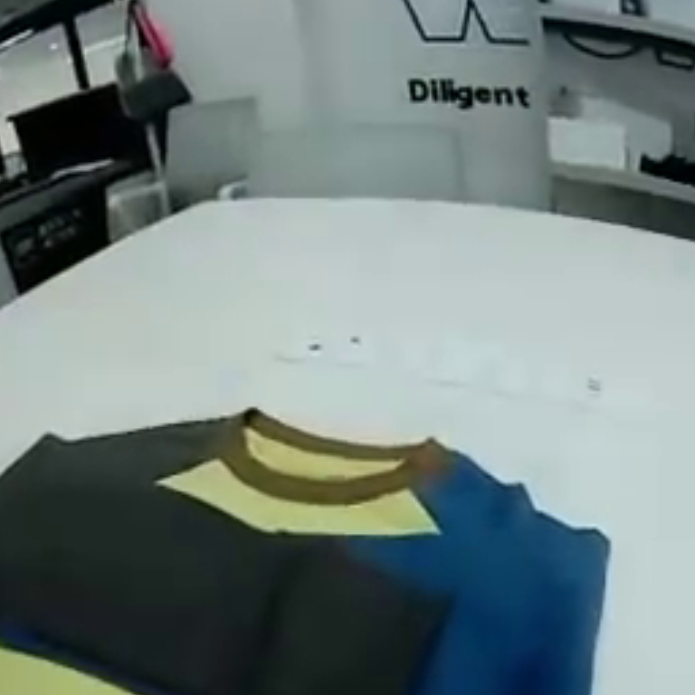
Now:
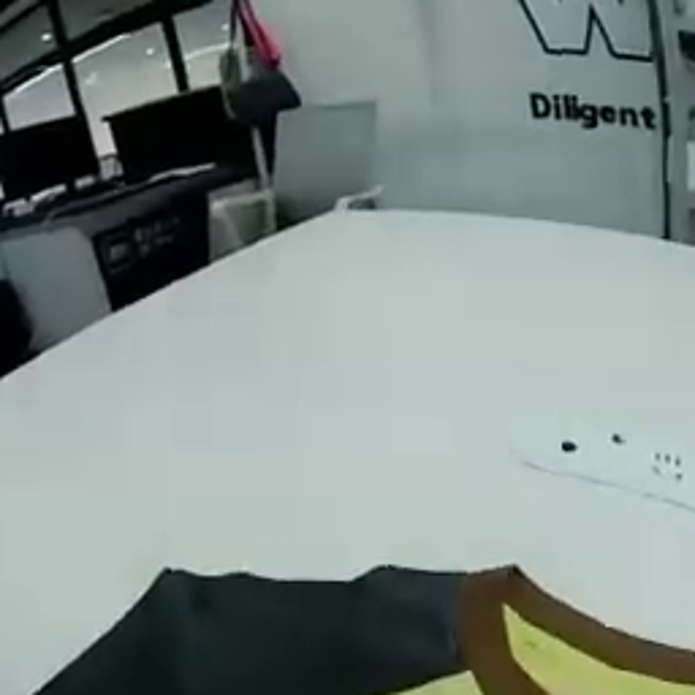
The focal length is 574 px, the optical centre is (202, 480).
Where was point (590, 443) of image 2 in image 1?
[332, 344]
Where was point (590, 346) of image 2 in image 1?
[367, 288]
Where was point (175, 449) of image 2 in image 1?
[61, 377]
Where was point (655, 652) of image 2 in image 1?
[345, 446]
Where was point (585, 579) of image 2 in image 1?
[306, 416]
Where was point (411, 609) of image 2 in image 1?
[186, 437]
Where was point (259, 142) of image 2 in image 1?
[153, 137]
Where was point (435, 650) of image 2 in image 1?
[198, 452]
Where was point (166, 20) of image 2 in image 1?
[68, 20]
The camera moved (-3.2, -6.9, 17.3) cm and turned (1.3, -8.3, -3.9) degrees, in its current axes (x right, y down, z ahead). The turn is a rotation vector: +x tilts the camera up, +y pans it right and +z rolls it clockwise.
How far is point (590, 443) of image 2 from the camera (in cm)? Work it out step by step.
Match in image 1: (332, 344)
Lens distortion: too large to triangulate
Depth by eye ≈ 26.5 cm
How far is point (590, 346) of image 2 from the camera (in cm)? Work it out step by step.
Match in image 1: (367, 288)
Lens distortion: too large to triangulate
Depth by eye ≈ 35.2 cm
